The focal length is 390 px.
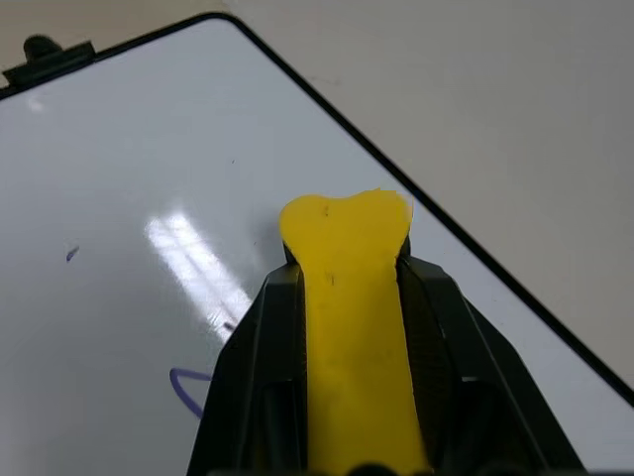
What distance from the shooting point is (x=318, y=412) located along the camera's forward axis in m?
0.079

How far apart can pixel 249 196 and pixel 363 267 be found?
0.057 m

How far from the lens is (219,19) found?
0.550ft

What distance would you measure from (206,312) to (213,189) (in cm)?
4.3

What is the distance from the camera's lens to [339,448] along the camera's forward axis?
76 mm

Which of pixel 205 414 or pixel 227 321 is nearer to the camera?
pixel 205 414

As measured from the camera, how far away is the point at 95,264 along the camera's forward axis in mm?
120

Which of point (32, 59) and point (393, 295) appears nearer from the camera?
point (393, 295)

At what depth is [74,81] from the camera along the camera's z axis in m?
0.147

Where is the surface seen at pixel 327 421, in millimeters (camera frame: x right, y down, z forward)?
(3, 37, 78)

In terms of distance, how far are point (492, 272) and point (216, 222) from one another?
9.0 cm

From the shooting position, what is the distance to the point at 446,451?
0.218 feet

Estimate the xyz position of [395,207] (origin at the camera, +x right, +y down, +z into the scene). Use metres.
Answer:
(0.022, -0.008, 0.103)

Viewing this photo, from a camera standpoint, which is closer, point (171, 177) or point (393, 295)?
point (393, 295)

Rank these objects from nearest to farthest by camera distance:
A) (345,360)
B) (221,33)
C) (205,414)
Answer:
(205,414) → (345,360) → (221,33)

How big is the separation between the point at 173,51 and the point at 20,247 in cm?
9.4

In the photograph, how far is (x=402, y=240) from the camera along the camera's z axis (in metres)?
0.098

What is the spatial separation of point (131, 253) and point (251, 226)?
39 millimetres

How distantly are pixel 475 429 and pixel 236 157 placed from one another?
11.2 centimetres

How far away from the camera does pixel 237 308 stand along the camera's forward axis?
12.0cm

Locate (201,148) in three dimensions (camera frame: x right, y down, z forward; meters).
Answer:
(-0.040, -0.032, 0.141)

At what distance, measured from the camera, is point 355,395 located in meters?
0.080

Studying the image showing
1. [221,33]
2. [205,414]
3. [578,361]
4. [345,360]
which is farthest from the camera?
[221,33]
